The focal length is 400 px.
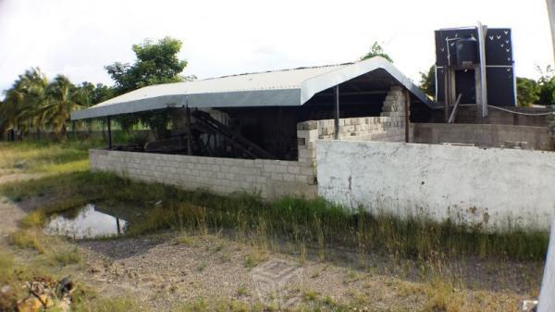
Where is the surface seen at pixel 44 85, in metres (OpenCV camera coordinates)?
(-18.18, -5.49, 31.59)

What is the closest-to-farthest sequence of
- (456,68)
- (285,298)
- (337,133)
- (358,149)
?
(285,298) < (358,149) < (337,133) < (456,68)

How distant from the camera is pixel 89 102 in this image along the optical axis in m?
26.0

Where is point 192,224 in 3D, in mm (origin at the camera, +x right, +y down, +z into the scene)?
(-1480, 1197, 7070)

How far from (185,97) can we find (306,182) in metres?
3.25

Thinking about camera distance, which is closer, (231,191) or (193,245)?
(193,245)

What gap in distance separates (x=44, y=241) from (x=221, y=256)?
3.40 meters

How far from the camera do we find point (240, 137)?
34.9 ft

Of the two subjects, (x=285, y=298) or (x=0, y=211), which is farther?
(x=0, y=211)

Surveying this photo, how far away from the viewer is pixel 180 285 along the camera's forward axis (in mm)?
4762

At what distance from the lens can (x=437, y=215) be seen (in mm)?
5965

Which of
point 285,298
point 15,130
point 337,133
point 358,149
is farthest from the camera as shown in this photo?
point 15,130

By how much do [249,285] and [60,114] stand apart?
25.6 m

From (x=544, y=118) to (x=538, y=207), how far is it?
695 centimetres

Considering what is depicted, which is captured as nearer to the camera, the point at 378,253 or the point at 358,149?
the point at 378,253

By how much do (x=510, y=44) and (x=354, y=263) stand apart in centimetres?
1081

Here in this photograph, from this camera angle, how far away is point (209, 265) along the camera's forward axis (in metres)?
5.36

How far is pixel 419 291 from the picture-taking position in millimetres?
4156

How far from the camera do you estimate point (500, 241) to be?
524 centimetres

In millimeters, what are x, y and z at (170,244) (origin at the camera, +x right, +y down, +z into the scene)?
(-1649, 1371, 6242)

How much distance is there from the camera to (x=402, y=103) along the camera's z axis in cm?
1088

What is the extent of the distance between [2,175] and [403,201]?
14538mm

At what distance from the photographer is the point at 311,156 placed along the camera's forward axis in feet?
24.2
